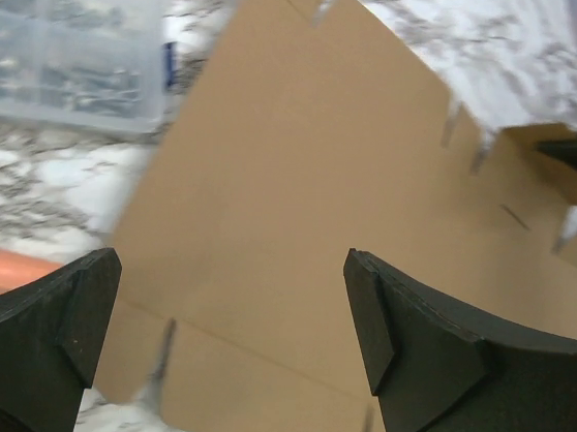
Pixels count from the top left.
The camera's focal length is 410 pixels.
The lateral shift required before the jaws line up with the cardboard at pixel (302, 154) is 0.050 meters right.
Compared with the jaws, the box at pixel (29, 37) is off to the left.
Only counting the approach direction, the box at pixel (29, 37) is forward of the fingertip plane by 0.146 meters.
